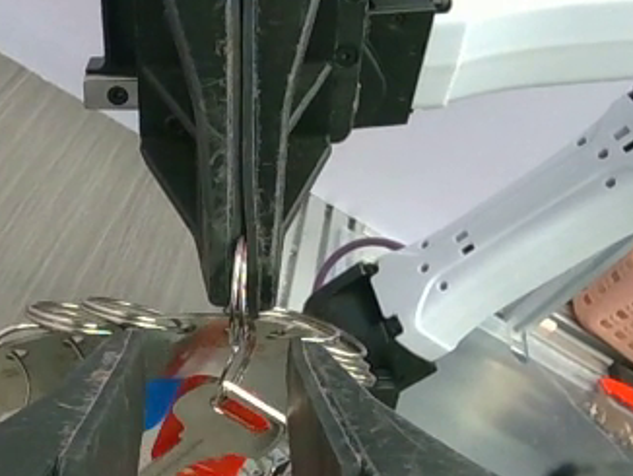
Q1. In terms of depth, which comes first from the camera: the spot at column 208, row 216 or the spot at column 37, row 193? Reply in plain English.
A1. That would be the spot at column 208, row 216.

Q2. How much distance separates the camera from the spot at column 98, row 234 in mm? Reply in plain English.
A2. I'd say 619mm.

Q3. Which is at a greater distance from the camera, the spot at column 61, row 117 or the spot at column 453, row 37? Reply in plain English.
A3. It would be the spot at column 61, row 117.

Q4. Not the pixel distance, the real one: how far is the spot at column 381, row 84 from the spot at column 208, row 216 in mm? Reply in plain English.
A4. Approximately 174mm.

Q5. Relative to the camera, is the spot at column 501, row 401 farther off than the spot at column 381, row 84?
A5. yep

Q6. From the spot at column 501, row 401, how far is the spot at column 453, row 37 in mm? Reply in plain English.
A6. Roughly 543mm.

